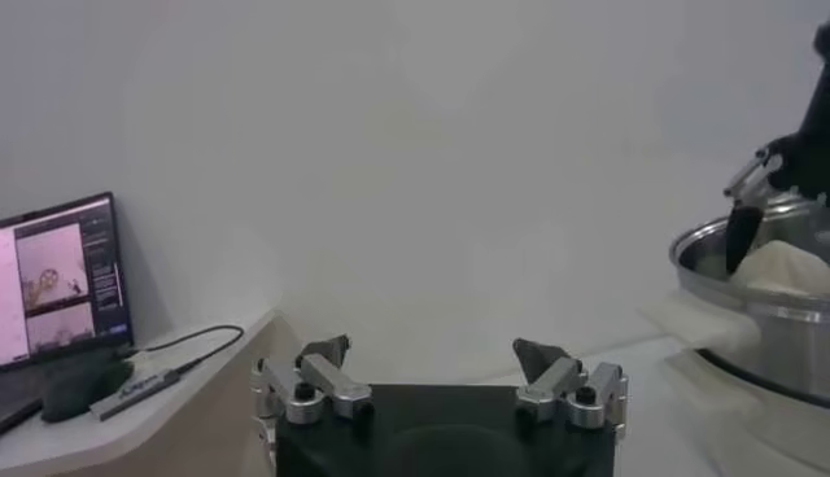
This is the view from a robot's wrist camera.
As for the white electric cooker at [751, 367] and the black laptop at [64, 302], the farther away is the black laptop.
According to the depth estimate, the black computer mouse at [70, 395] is 452 mm from the camera.
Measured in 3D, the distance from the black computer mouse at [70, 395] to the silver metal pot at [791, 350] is 646 mm.
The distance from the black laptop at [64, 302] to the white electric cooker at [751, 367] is 891 mm.
